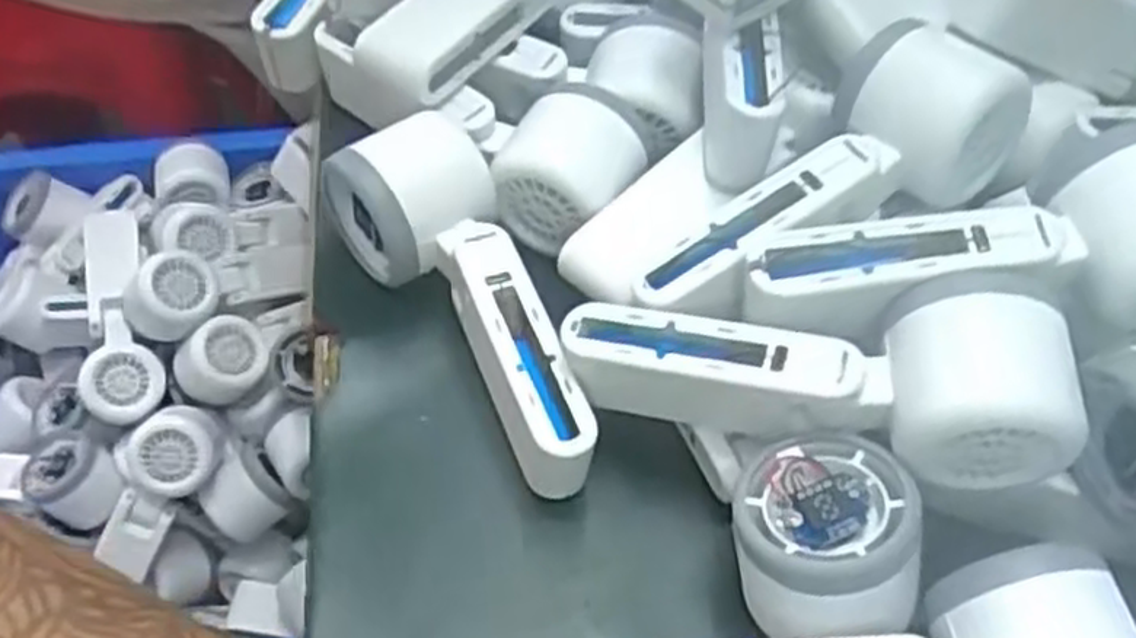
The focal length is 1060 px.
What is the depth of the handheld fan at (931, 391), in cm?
35.8
